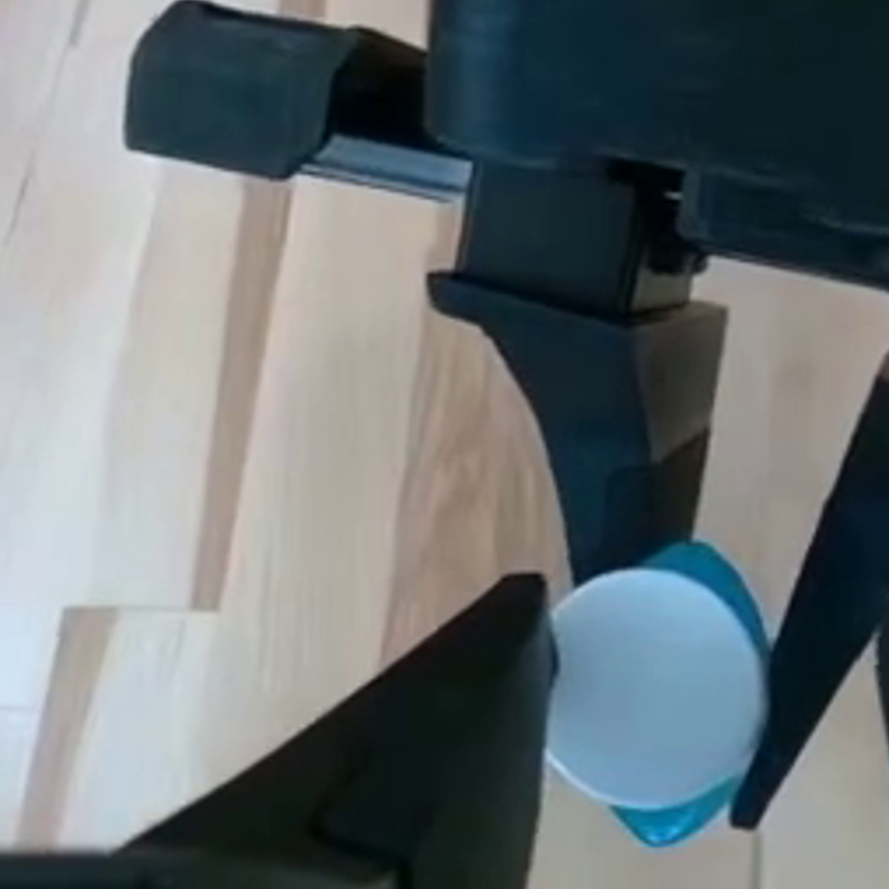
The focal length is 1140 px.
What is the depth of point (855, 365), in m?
0.261
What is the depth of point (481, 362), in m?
0.282
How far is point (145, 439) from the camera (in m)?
0.297
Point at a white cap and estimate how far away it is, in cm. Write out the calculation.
Location: (656, 691)
Edges: (650, 811), (665, 573)
Apparent size = sqrt((665 - 650)^2 + (811 - 573)^2) = 238 px
Physical size: about 2.2 cm
Depth = focal length * physical size / apparent size = 1140 * 2.2 / 238 = 10.5 cm
